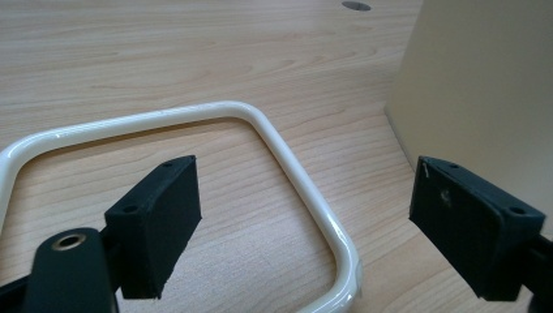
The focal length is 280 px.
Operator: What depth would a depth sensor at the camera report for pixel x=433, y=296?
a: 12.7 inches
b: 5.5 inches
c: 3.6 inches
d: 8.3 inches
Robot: b
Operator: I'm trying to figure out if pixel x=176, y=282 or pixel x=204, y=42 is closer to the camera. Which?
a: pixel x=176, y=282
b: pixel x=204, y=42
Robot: a
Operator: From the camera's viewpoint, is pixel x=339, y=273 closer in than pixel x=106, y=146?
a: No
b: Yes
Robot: b
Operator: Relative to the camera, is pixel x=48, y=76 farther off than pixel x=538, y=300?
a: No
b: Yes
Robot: b
